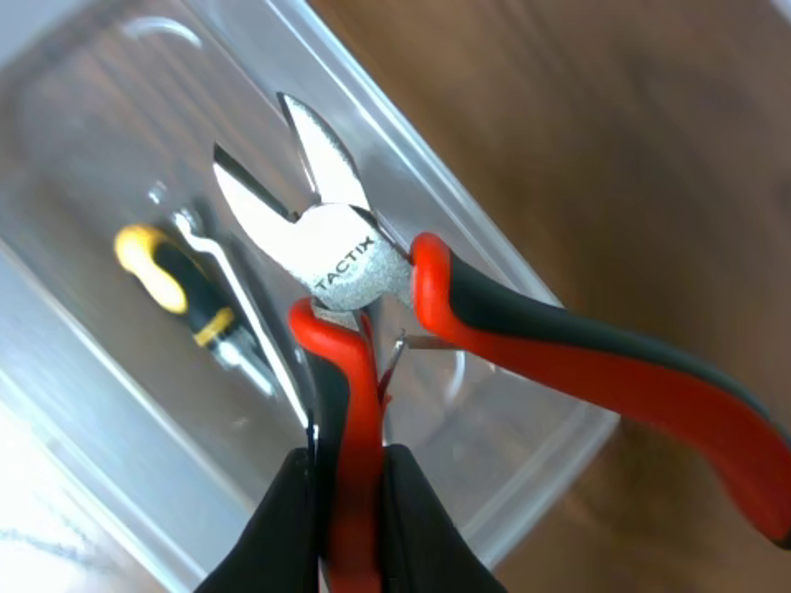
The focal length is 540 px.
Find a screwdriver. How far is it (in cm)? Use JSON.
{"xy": [155, 261], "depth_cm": 26.9}
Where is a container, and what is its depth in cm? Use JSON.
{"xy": [27, 116], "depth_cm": 28.4}
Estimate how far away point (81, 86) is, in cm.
28.8
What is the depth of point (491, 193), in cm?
32.2
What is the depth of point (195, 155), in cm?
29.7
